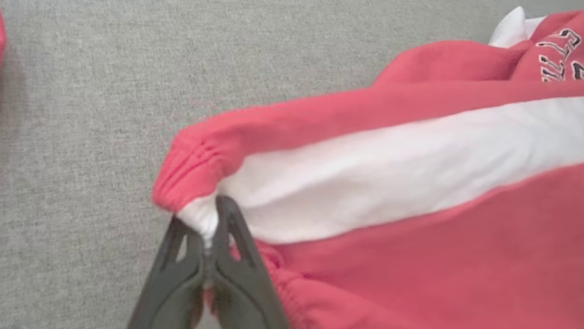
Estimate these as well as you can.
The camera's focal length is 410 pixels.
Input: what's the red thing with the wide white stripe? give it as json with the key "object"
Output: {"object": "piece of clothing"}
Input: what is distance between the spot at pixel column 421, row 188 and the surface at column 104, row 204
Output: It comes to 4.4 inches.
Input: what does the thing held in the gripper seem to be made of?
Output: soft fabric
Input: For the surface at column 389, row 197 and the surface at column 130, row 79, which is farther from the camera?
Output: It would be the surface at column 130, row 79.
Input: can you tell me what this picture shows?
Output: a dark gripper is pinching the edge of a red and white piece of clothing lying on a grey textured surface.
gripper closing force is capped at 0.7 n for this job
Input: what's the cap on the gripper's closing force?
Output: 0.7 n
